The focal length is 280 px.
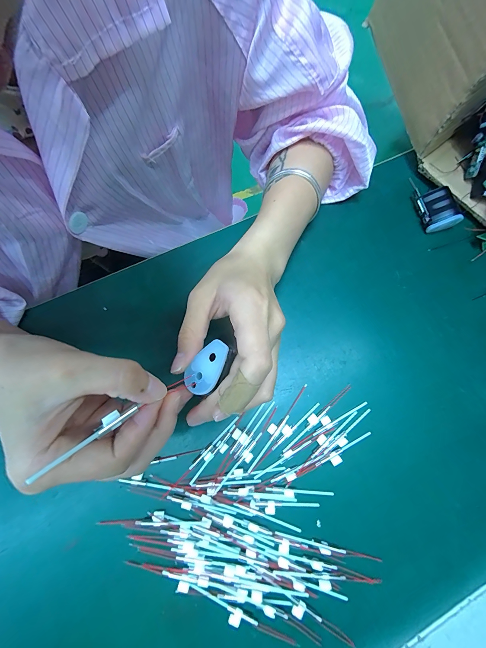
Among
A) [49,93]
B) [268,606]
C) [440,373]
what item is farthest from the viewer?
[440,373]

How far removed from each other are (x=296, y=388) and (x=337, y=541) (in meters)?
0.129

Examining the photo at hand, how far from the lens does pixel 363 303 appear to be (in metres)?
0.295

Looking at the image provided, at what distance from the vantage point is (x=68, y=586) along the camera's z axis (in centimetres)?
22.2

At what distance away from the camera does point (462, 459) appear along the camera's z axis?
258 millimetres

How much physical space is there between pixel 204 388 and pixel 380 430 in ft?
0.613

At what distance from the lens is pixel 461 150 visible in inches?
12.60

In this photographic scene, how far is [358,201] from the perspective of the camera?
324 millimetres

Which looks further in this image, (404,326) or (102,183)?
(404,326)

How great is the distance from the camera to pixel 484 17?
0.750 feet

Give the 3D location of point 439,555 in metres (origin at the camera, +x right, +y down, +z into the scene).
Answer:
(0.167, 0.197, 0.235)

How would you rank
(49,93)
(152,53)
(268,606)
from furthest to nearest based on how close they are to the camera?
(268,606)
(152,53)
(49,93)

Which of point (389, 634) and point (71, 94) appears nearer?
point (71, 94)

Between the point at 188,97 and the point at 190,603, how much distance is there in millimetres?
414

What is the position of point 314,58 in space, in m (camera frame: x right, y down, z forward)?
(0.056, -0.207, 0.215)

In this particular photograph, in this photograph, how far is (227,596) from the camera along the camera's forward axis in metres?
0.218

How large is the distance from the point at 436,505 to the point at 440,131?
36.5 centimetres

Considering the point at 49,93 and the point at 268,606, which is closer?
the point at 49,93

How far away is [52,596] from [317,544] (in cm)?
21.7

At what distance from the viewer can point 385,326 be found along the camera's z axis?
0.943 feet

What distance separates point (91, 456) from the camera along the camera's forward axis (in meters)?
0.139

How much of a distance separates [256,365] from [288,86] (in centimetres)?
23.2

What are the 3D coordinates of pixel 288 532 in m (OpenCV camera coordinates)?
(0.038, 0.175, 0.233)
